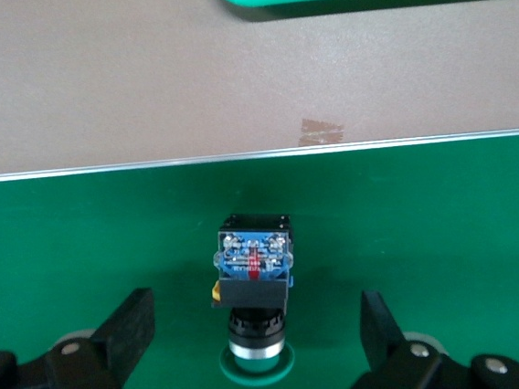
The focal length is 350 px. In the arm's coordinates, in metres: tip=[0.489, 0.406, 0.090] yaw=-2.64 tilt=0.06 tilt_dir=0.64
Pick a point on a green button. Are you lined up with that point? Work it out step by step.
Green button: pixel (253, 302)
Where the gripper would land: (260, 300)
Gap right in the image ≈ -0.001 m
Gap up in the image ≈ 0.006 m
Image right, in the arm's axes = (cos(yaw), sin(yaw)) = (cos(-2.64), sin(-2.64)) = (-0.877, -0.481)
Image up, in the arm's axes = (-sin(yaw), cos(yaw)) = (0.481, -0.877)
Move = gap right × image right + gap up × image up = -0.001 × (-0.877, -0.481) + 0.006 × (0.481, -0.877) = (0.004, -0.005) m
Goal = tip + move = (0.489, 0.406) + (0.004, -0.005) = (0.493, 0.401) m
Distance to move = √(0.004² + (-0.005)²) = 0.006 m
Lined up (within 0.02 m)? 0.006 < 0.02, so yes
